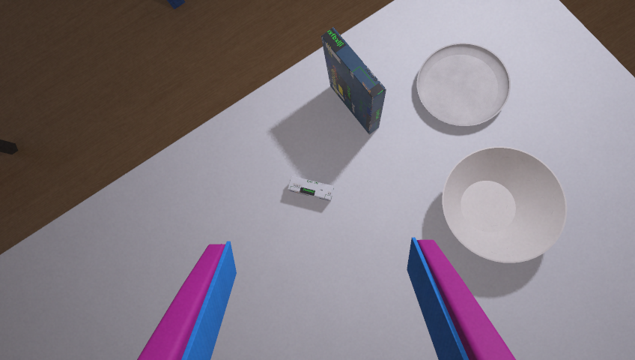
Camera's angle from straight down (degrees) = 12
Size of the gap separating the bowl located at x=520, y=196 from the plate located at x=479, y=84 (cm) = 5.9
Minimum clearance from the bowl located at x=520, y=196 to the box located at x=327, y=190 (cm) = 15.9
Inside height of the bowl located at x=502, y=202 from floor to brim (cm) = 5.0
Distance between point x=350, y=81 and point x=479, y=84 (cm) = 23.6
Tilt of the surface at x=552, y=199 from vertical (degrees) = 36
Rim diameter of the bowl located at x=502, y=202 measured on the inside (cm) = 15.4
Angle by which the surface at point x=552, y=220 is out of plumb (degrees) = 36
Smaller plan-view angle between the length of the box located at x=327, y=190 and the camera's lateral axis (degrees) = 15
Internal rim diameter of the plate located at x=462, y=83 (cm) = 13.7
